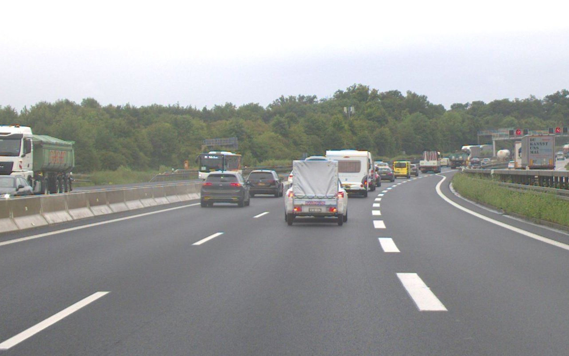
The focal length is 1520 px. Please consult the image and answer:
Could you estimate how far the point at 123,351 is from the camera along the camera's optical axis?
12.8 m

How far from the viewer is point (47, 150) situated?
76.3m

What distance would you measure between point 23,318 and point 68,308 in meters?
1.14

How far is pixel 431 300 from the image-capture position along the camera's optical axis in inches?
698

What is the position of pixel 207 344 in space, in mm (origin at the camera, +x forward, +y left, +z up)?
(13120, 664, -1426)

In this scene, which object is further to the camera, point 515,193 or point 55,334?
point 515,193

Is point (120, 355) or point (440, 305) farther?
point (440, 305)

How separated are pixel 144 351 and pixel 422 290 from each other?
22.9ft

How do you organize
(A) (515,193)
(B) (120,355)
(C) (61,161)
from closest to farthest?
(B) (120,355) → (A) (515,193) → (C) (61,161)

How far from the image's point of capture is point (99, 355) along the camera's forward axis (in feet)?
41.1

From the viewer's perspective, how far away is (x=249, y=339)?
13662 millimetres

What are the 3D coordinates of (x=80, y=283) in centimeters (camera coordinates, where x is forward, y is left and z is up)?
(2013, 270, -139)

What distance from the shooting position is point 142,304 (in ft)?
56.6

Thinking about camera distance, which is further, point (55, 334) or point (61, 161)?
point (61, 161)

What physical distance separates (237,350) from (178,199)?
51126mm

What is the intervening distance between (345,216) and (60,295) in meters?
22.9

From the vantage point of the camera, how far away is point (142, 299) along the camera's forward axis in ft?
59.3

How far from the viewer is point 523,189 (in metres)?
61.4

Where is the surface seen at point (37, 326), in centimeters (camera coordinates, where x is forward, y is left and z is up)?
(1494, 242, -145)

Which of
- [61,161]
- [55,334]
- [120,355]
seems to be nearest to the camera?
[120,355]

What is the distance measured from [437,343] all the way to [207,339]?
2.13m

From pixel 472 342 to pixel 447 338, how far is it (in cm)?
50

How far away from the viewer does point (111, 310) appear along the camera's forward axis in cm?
1668
